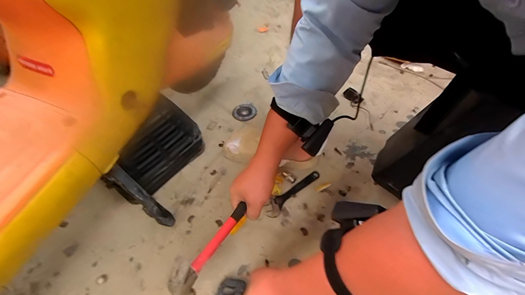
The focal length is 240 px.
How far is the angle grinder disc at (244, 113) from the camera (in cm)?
88.4
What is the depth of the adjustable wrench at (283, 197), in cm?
65.5
